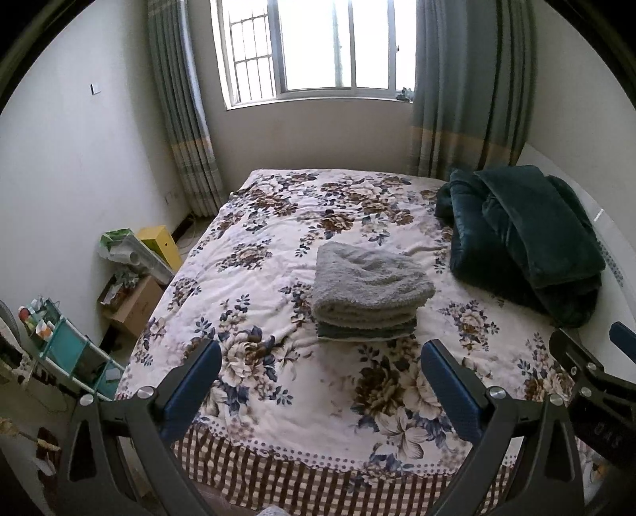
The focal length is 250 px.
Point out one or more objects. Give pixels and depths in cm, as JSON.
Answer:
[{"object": "bed", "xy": [286, 401], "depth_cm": 59.0}, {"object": "pants", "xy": [367, 291], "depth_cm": 60.1}]

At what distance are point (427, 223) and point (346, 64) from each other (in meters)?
1.316

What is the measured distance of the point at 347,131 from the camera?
61.24 inches

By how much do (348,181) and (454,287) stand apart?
0.911 meters

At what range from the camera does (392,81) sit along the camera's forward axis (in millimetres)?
1312

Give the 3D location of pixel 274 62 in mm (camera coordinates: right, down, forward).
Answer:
(-339, -1538, 1309)

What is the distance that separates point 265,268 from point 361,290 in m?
0.479

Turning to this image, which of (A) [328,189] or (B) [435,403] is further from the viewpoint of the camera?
(A) [328,189]

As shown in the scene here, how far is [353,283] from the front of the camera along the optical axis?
23.86 inches

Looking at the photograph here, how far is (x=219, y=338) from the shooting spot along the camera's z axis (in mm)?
737

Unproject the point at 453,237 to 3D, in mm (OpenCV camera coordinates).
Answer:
(610, -141, 992)

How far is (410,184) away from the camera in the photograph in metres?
1.392

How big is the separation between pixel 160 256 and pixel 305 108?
1.513 meters

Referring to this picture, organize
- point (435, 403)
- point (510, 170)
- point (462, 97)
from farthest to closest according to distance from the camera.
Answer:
point (462, 97) → point (510, 170) → point (435, 403)

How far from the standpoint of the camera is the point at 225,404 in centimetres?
57.5

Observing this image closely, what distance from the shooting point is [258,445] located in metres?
0.493

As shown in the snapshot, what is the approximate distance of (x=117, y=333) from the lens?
126.5 centimetres

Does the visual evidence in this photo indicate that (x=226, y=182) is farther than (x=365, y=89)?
Yes
